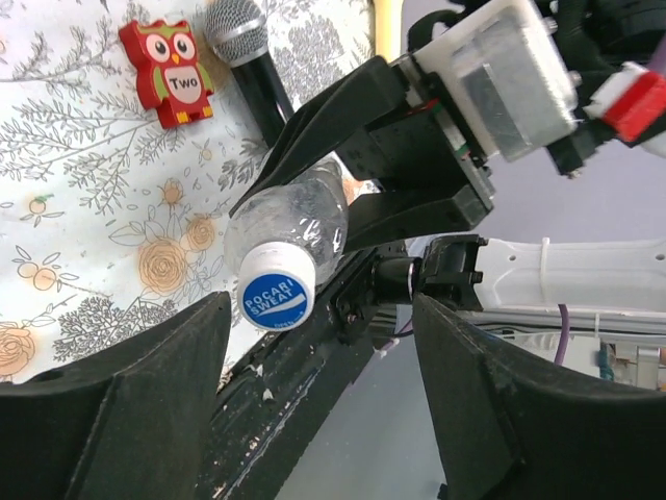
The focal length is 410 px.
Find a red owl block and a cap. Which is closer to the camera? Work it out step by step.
Red owl block: pixel (174, 85), depth ~ 28.6 cm
Cap: pixel (278, 273), depth ~ 14.9 cm
Comparison: 14.9 < 28.6
Answer: cap
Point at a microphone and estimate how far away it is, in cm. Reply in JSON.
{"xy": [234, 25], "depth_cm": 30.4}
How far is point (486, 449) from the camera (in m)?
0.08
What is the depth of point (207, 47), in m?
0.33
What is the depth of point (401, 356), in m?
0.62
